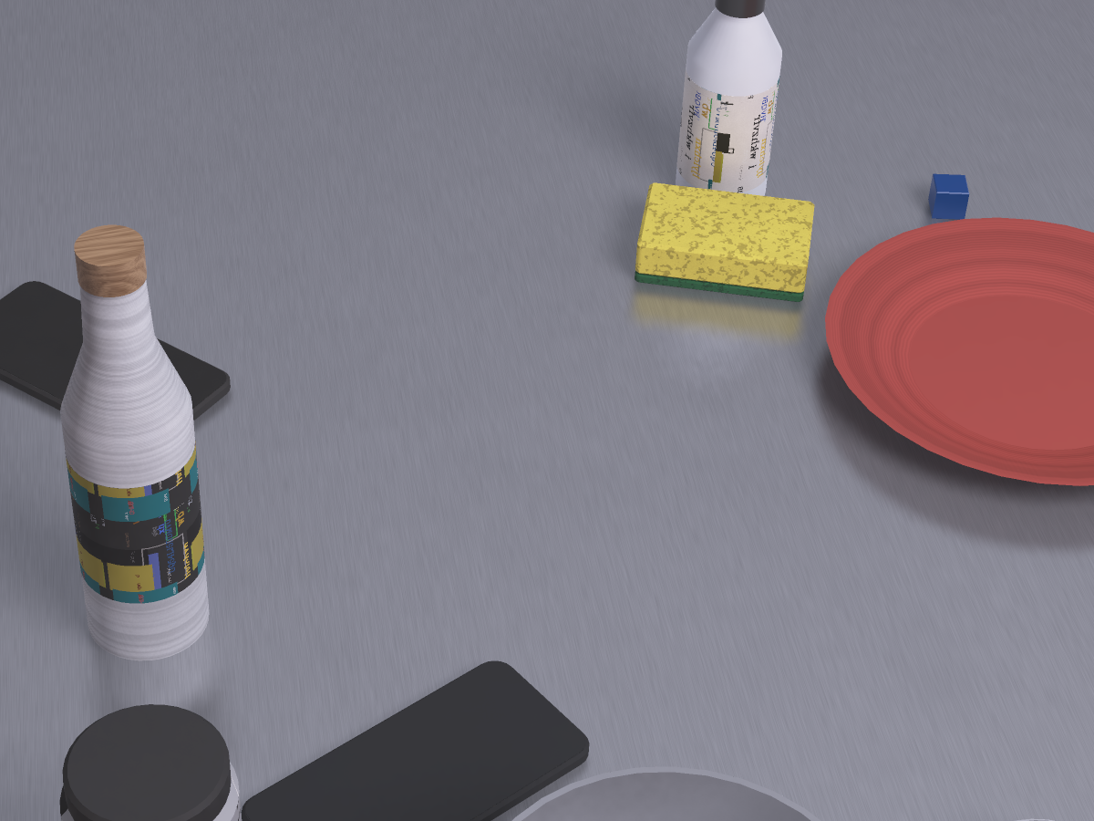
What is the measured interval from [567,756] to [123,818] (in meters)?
0.26

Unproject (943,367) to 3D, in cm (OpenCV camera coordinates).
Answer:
(22.7, -2.5, 132.0)

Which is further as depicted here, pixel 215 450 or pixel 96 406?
pixel 215 450

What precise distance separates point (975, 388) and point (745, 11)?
0.26 metres

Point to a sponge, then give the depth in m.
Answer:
(725, 242), 1.361 m

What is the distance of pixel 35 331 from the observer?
1307 mm

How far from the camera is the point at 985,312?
53.56 inches

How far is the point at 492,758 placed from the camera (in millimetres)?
1082

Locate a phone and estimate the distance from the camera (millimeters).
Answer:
[437,758], 1081 millimeters

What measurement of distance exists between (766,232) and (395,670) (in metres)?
0.39

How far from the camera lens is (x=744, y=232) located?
4.493 feet

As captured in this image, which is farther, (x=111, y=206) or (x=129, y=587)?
(x=111, y=206)

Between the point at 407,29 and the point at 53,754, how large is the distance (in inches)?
26.21

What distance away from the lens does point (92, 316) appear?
1.01 meters

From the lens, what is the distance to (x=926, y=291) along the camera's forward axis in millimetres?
1366

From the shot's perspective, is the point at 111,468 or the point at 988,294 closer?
the point at 111,468

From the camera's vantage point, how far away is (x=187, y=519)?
3.576 ft

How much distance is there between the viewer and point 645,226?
137.0 cm

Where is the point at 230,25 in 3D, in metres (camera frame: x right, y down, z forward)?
(-0.216, -0.263, 1.576)
